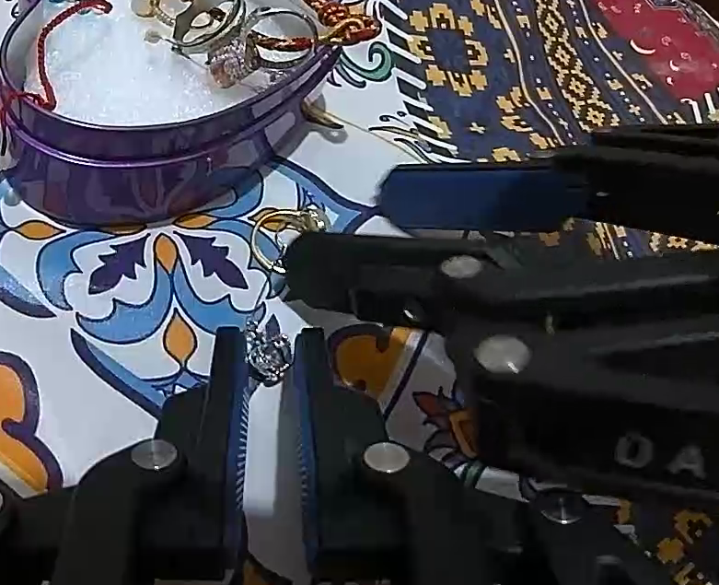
The depth of the spot at (541, 390) is seven centimetres.
In this image, the spot at (25, 327) is behind the spot at (655, 341) by roughly three centimetres.
The distance of the spot at (477, 364) from the spot at (541, 390) is about one centimetre.
From the camera, the spot at (477, 150) is more distant than the spot at (611, 302) by eleven centimetres.
The spot at (523, 369) sits seven centimetres from the camera.
Straight-line distance, the spot at (25, 327) to the spot at (477, 150): sixteen centimetres.
The actual distance between the spot at (523, 369) and the spot at (655, 341) is close to two centimetres.
Looking through the camera, the spot at (477, 364) is about seven centimetres away.
